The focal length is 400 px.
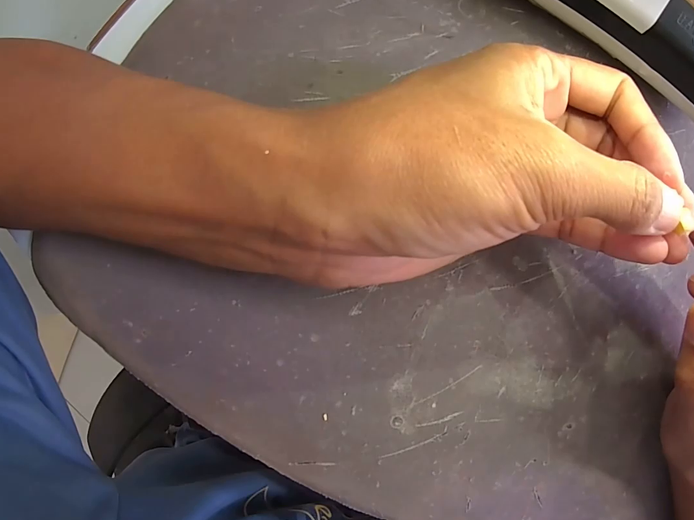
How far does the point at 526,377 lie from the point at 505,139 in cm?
11.7

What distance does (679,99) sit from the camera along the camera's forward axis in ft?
0.438

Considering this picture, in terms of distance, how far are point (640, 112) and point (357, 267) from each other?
106 millimetres

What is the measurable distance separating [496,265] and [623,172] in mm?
77

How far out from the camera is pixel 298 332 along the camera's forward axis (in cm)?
15.3

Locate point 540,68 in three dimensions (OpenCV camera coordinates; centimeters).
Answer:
(5.7, -6.0, 10.2)

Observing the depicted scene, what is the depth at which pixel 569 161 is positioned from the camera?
0.079 m

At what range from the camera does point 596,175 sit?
8.1cm

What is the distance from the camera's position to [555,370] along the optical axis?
157mm

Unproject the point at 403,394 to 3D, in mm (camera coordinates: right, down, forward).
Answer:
(21, 54, 154)

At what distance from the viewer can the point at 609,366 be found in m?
0.157

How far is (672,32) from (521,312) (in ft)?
0.479

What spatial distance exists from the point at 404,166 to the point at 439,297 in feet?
0.275

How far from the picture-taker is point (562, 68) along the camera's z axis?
10.5 cm

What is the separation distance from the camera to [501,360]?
6.11 inches

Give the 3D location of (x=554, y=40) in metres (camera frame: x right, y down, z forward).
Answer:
(0.097, -0.111, 0.156)

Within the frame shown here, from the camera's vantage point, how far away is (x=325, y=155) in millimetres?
86
